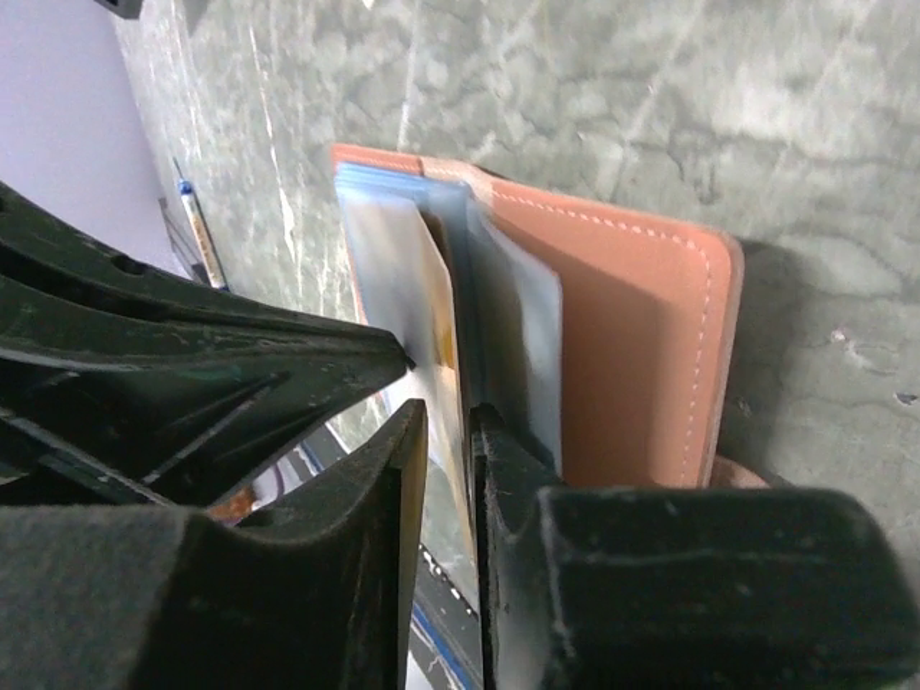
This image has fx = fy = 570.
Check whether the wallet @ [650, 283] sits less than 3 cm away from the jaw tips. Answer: No.
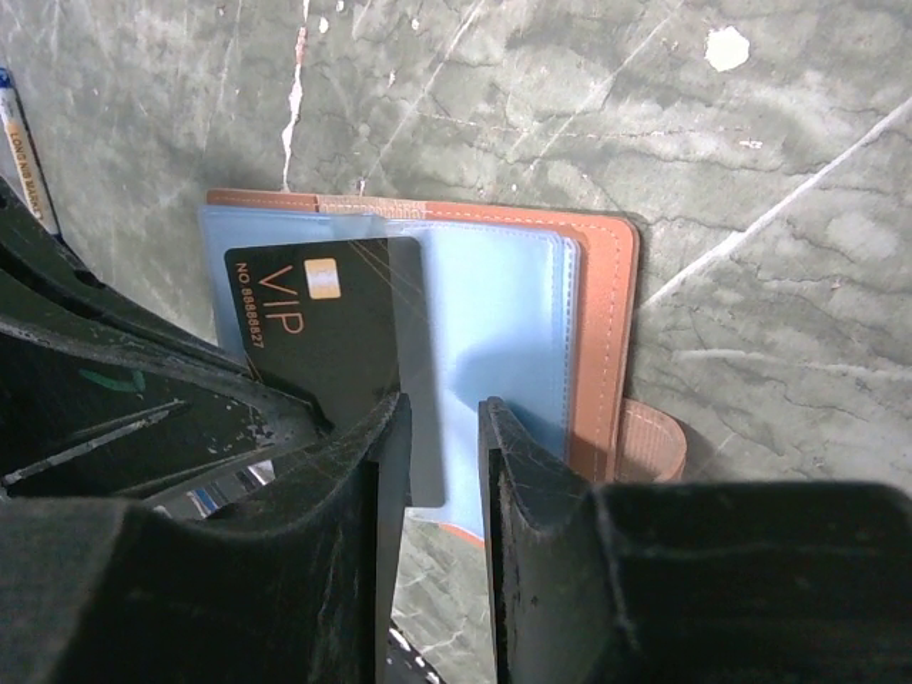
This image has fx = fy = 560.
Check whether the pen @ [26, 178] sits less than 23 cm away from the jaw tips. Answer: No.
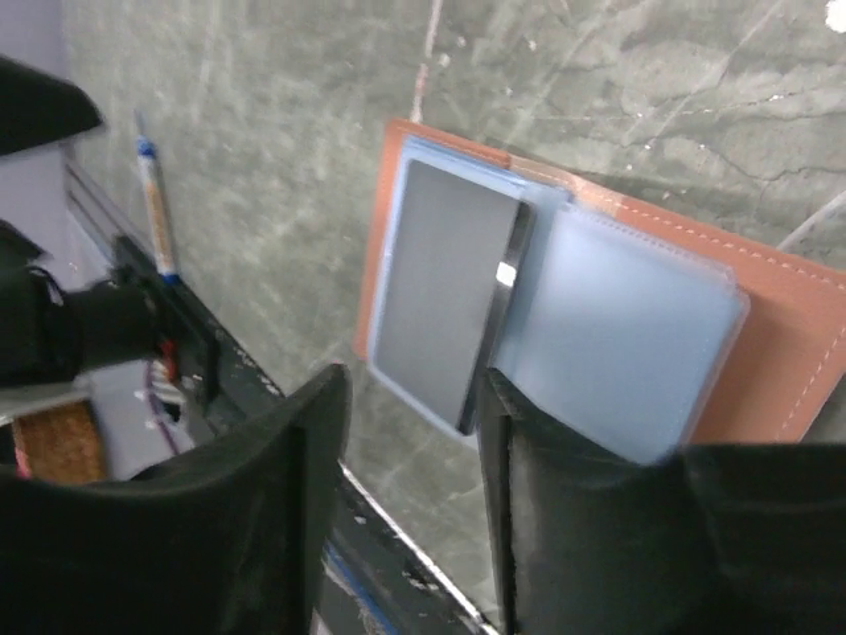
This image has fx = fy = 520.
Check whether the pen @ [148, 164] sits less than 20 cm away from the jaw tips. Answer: No.
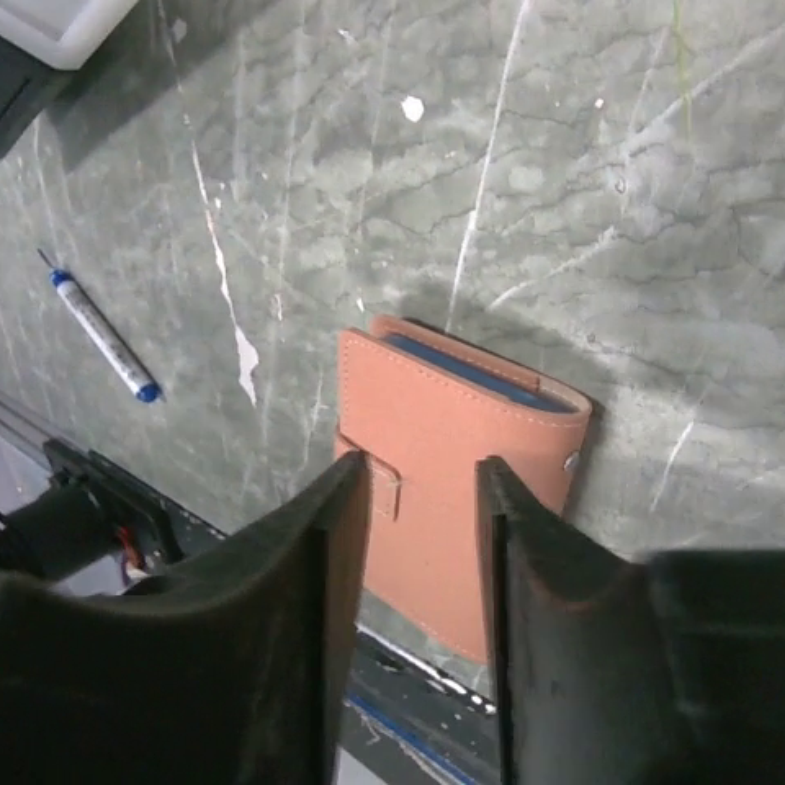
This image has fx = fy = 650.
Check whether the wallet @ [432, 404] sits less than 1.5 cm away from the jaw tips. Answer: No.
